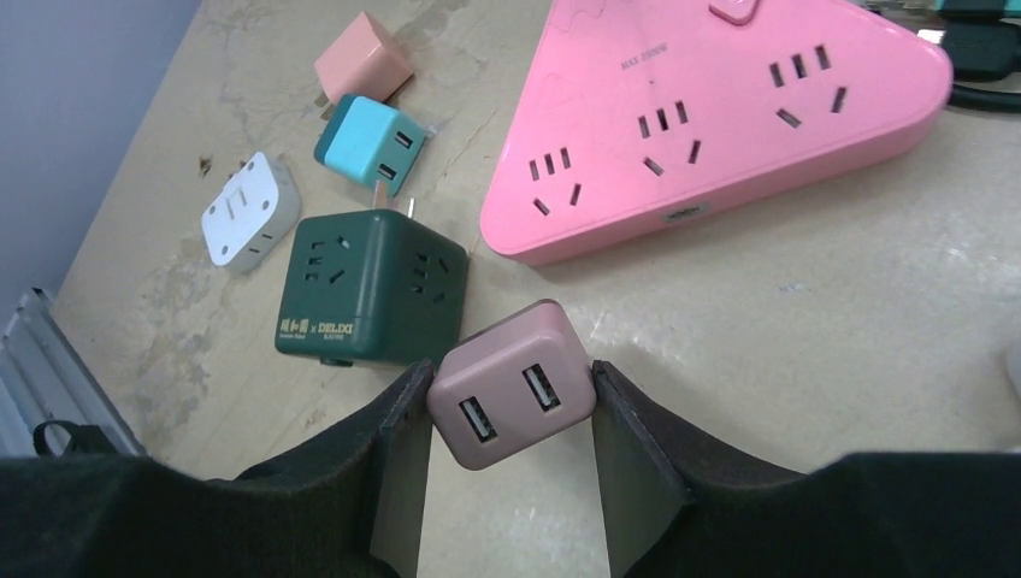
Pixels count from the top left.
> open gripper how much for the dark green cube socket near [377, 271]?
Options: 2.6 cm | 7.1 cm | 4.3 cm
7.1 cm
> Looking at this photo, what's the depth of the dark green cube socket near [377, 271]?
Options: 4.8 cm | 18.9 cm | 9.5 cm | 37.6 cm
18.9 cm
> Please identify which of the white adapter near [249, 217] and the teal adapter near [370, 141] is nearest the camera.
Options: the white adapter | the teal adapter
the teal adapter
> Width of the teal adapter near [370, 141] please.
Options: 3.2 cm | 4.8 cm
4.8 cm
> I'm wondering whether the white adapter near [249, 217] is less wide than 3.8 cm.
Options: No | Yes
No
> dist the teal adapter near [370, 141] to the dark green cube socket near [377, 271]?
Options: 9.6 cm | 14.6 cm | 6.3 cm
9.6 cm
